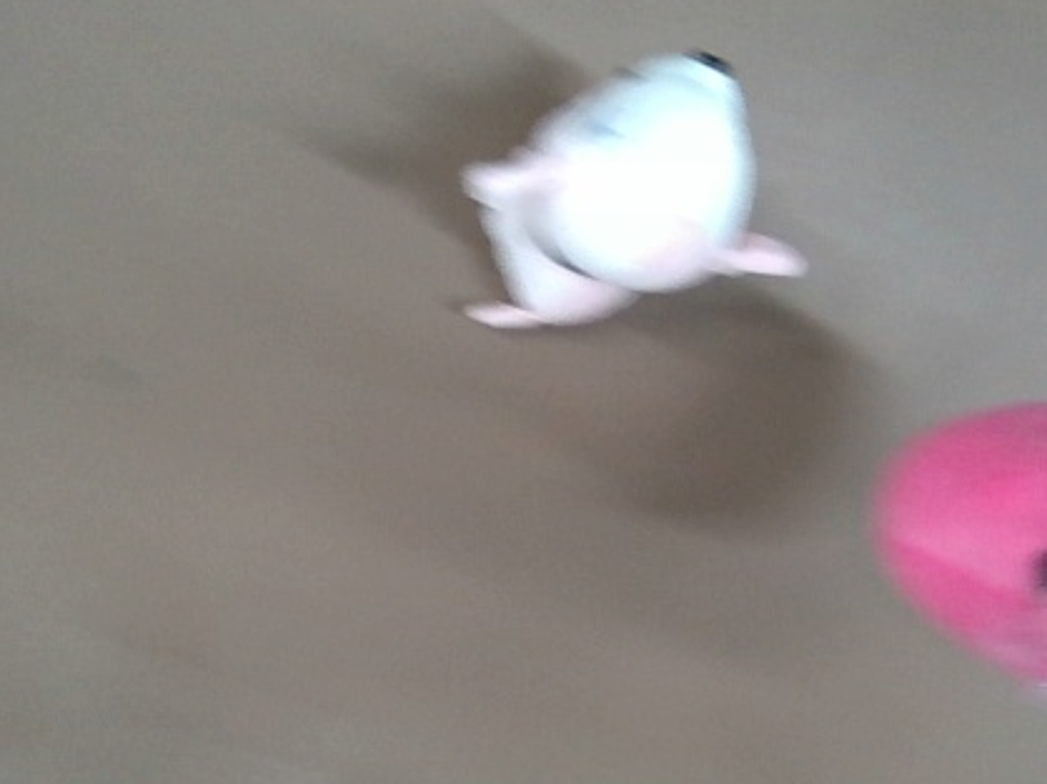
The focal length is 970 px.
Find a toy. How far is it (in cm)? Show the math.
Pixel: (619, 204)
Opposite edges: (590, 90), (636, 293)
Size in the image = sqrt((636 - 590)^2 + (293 - 90)^2) = 208 px
True size ≈ 9.6 cm
Distance = focal length * true size / size in the image = 970 * 9.6 / 208 = 44.8 cm
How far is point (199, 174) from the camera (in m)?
0.542
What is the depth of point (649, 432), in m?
0.660
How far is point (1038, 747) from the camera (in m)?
0.853
